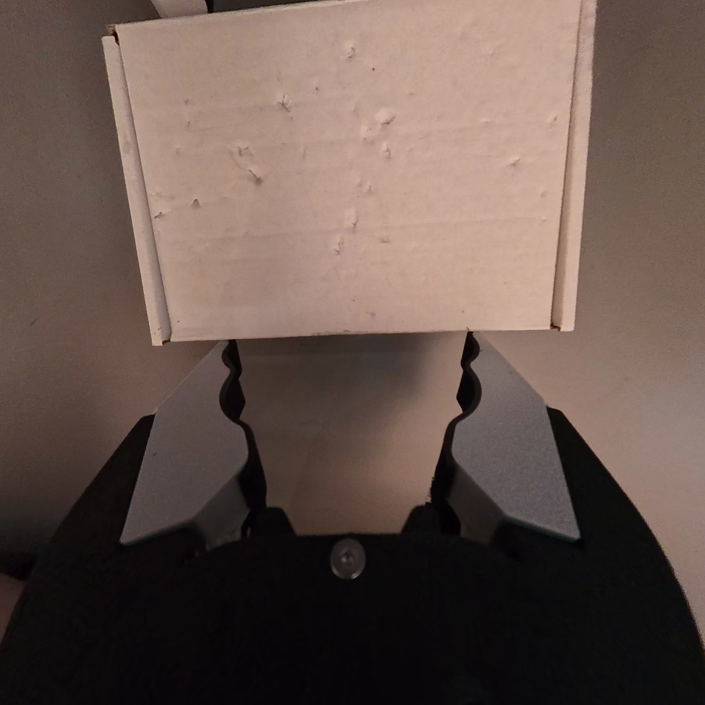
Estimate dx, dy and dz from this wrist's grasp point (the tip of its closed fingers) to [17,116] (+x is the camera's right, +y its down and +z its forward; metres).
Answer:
(-0.175, -0.111, 0.002)

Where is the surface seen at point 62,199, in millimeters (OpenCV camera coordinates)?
(-159, -84, 162)

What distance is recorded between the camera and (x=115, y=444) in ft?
0.623

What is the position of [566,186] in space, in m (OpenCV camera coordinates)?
(0.070, -0.054, 0.097)

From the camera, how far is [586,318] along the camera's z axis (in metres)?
0.156

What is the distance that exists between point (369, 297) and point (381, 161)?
0.045m

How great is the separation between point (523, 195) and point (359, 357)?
104 millimetres

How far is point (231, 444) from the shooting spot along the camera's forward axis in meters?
0.075

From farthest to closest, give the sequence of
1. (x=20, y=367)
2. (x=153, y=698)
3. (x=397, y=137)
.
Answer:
(x=20, y=367) > (x=397, y=137) > (x=153, y=698)

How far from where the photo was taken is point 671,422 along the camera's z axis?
16.3 centimetres

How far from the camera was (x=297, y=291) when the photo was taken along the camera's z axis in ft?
0.359

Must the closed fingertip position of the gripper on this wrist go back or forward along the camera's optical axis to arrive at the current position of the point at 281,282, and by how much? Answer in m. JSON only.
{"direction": "back", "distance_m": 0.044}

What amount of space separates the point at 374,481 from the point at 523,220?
15.6 centimetres

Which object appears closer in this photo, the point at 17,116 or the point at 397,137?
the point at 397,137

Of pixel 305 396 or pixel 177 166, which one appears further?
pixel 305 396

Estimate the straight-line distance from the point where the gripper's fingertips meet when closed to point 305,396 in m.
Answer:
0.052

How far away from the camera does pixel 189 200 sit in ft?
0.347

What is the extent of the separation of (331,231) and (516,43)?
7.8 centimetres

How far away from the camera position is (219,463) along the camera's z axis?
0.231 ft

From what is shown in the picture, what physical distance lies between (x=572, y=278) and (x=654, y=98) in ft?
0.378

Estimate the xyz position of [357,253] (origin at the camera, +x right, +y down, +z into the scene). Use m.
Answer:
(0.002, -0.035, 0.105)

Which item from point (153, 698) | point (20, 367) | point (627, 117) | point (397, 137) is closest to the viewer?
point (153, 698)

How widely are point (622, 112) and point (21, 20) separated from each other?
0.965 ft

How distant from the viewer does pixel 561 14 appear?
87 mm

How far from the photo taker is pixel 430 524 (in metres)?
0.058

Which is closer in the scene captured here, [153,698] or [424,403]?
[153,698]

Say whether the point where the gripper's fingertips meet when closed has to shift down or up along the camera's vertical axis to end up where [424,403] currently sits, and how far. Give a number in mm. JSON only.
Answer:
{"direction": "down", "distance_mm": 43}
